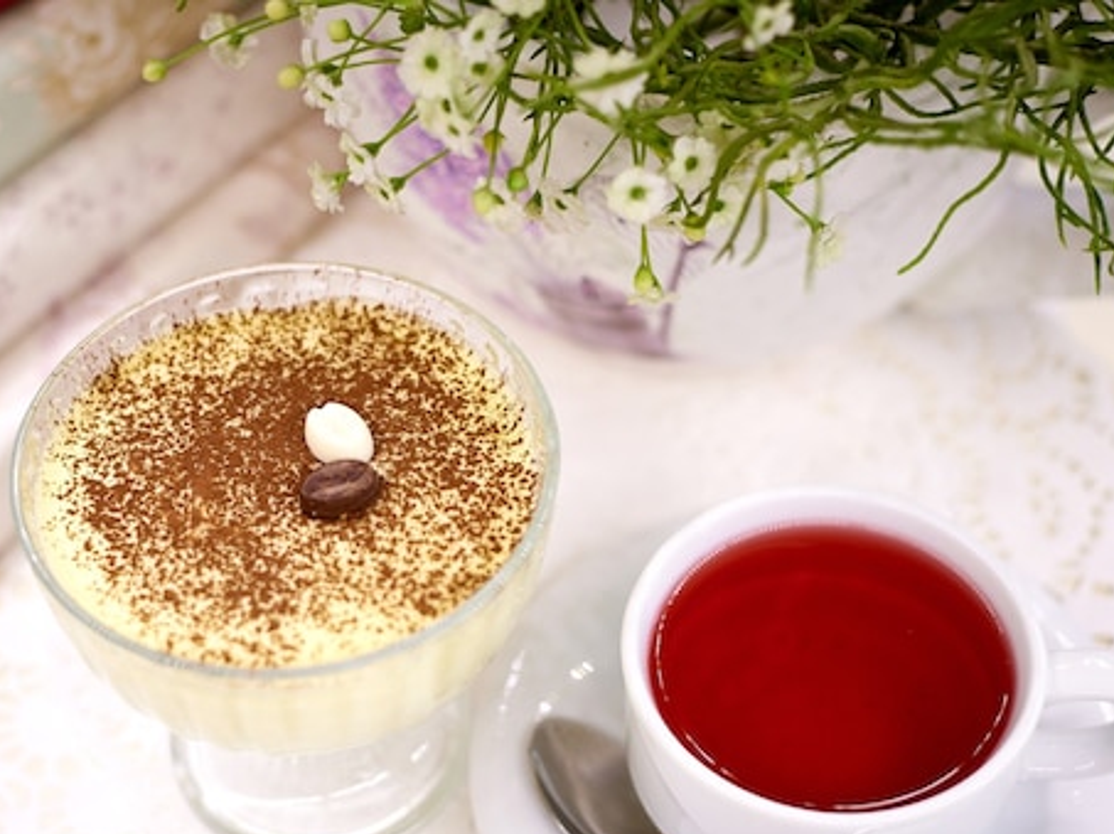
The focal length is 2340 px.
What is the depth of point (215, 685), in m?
0.441
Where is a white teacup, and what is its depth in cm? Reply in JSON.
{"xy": [857, 655], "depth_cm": 47.6}
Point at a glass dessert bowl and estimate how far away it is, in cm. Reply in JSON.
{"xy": [293, 535], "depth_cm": 46.9}
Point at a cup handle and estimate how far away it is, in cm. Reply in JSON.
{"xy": [1093, 714], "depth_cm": 47.8}
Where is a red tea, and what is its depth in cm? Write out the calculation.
Pixel: (832, 667)
Opposite edges: (652, 640), (1011, 697)
Size in pixels = √((1011 - 652)² + (697 - 640)²) = 363 px
Real size ≈ 7.4 cm
Distance from the camera = focal length · real size / size in pixels = 2340 · 7.4 / 363 = 47.7 cm
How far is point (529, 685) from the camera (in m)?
0.503
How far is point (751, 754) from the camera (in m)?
0.462
